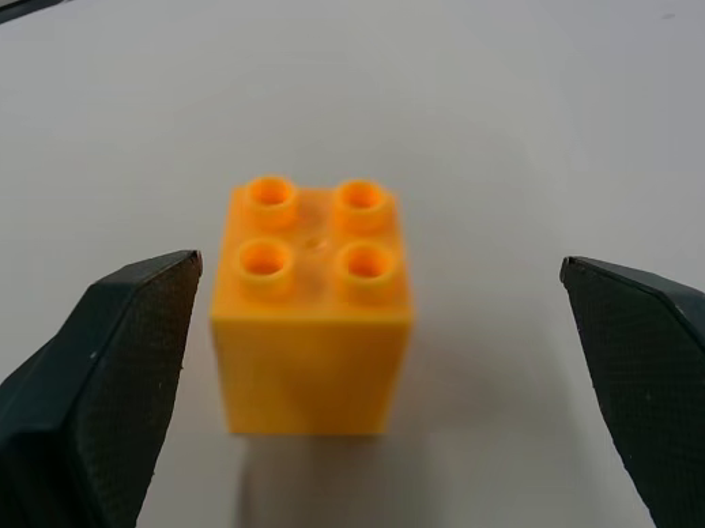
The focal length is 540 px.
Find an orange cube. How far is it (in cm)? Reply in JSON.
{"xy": [312, 305], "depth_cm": 8.6}
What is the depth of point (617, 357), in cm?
8.3
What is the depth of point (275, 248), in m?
0.09
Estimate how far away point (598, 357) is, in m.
0.09
